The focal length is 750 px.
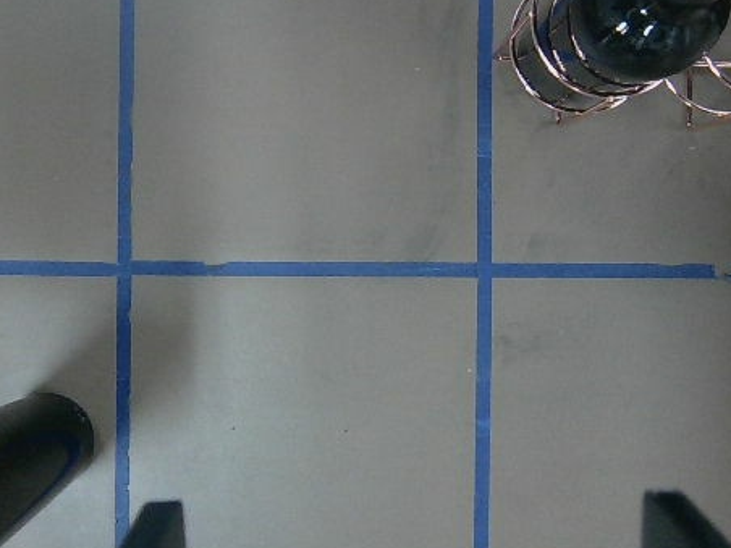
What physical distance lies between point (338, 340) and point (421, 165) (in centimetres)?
13.1

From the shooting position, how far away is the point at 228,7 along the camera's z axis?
498 millimetres

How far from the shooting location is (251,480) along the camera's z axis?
0.52 m

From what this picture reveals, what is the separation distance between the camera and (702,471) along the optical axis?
51.4 centimetres

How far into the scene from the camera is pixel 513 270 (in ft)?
1.67

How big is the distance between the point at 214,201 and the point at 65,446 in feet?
0.60

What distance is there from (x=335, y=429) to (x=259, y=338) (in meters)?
0.08

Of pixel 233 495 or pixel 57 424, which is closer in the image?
pixel 57 424

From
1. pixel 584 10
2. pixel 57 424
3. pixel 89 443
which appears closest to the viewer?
pixel 584 10

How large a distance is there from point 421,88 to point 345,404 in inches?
8.72

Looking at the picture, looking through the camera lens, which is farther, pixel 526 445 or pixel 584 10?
pixel 526 445

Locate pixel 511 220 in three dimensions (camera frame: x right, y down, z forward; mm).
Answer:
(99, -36, 505)

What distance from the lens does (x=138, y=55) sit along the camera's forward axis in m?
0.50

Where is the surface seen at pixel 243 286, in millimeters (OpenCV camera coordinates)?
(-83, 9, 511)

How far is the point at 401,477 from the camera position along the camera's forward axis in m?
0.52

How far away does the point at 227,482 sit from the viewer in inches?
20.47

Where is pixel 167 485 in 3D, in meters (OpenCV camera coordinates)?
(-0.136, 0.145, 0.521)

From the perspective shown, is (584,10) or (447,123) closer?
(584,10)

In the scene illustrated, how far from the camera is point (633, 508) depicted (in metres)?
0.52

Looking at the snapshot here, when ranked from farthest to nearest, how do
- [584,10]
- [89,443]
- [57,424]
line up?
1. [89,443]
2. [57,424]
3. [584,10]

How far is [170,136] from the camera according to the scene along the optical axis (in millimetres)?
505

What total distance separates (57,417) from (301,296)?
17.4 cm

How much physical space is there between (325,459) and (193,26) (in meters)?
0.31
